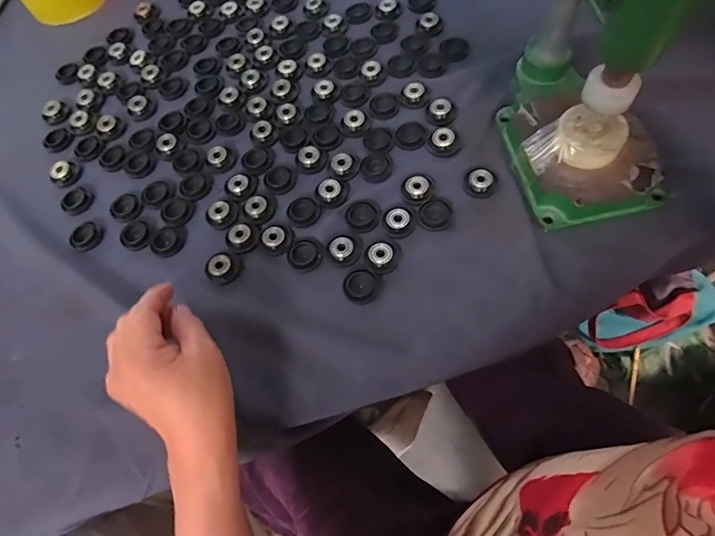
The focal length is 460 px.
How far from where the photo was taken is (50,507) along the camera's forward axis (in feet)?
1.220

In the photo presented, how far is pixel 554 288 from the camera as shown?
0.398m

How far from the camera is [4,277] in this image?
464mm

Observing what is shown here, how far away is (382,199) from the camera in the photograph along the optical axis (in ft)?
1.496

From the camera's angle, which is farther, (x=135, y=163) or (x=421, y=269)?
(x=135, y=163)

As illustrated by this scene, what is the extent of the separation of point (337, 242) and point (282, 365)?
4.81 inches

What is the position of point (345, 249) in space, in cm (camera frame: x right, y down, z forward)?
(-1.1, -1.8, 43.2)

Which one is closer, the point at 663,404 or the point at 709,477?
the point at 709,477

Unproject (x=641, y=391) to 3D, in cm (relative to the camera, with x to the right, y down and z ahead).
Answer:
(47.0, 20.5, 76.7)

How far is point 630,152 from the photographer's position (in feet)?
1.362

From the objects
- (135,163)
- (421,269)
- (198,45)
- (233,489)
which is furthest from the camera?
(198,45)

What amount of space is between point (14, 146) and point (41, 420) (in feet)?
1.078

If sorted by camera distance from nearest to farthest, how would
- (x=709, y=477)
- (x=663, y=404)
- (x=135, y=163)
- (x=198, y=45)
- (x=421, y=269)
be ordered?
(x=709, y=477) < (x=421, y=269) < (x=135, y=163) < (x=198, y=45) < (x=663, y=404)

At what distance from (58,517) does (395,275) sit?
0.341m

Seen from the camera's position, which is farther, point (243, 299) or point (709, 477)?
point (243, 299)

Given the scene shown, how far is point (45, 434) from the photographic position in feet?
1.288

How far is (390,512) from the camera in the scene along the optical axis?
425 millimetres

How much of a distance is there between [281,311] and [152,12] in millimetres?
479

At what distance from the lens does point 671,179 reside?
1.383 feet

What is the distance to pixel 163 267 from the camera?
17.89 inches

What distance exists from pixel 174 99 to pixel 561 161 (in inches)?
17.13

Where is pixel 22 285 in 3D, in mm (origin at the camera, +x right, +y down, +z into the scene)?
(-330, 17, 456)

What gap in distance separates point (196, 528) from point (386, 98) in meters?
0.435
